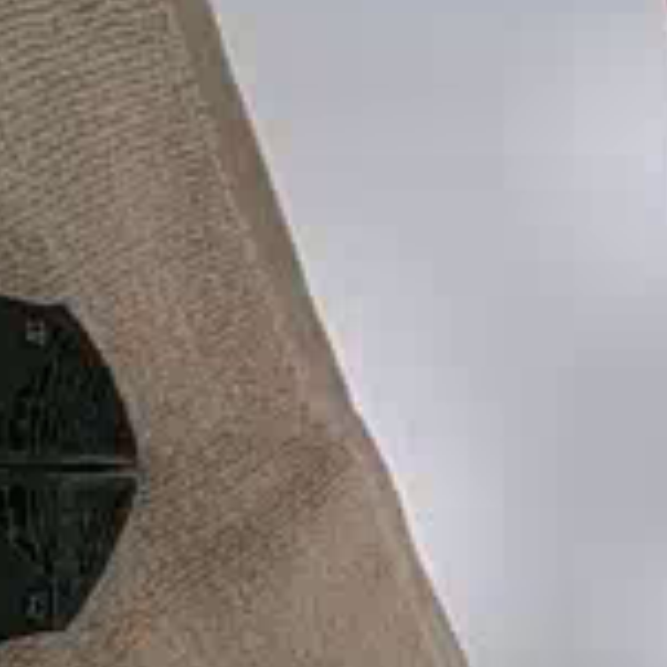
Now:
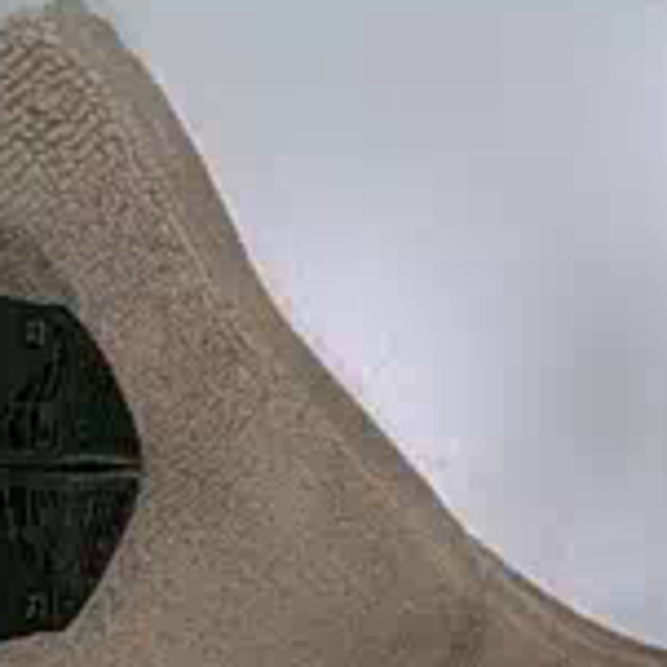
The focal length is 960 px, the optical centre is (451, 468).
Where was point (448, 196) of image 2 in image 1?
[281, 72]
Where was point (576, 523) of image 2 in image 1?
[459, 465]
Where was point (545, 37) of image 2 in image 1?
out of view
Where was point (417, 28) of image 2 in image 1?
out of view
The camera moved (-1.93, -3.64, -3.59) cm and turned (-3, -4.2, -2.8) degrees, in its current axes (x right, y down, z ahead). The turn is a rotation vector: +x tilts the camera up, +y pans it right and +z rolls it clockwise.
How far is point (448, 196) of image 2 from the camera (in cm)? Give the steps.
Same point in image 1: (281, 72)
Lens distortion: small
With the camera's turn undone = (281, 72) rotated by (3, 4.2, 2.8) degrees = (371, 10)
Disparity in y = 10 - 196 = -186 px
Pixels from centre = 10 - 468 = -458 px
Depth = (focal length · move down - pixels from centre · move ahead) / disparity = (960 · (-3.64) - (-458) · (-3.59)) / (-186) = (-3494.4 - 1644.22) / (-186) = -5138.62 / (-186) = 27.6 cm
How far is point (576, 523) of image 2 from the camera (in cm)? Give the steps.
Same point in image 1: (459, 465)
Lens distortion: small
With the camera's turn undone = (459, 465) rotated by (3, 4.2, 2.8) degrees = (531, 417)
Disparity in y = 417 - 523 = -106 px
Pixels from centre = 417 - 468 = -51 px
Depth = (focal length · move down - pixels from centre · move ahead) / disparity = (960 · (-3.64) - (-51) · (-3.59)) / (-106) = (-3494.4 - 183.09) / (-106) = -3677.49 / (-106) = 34.7 cm
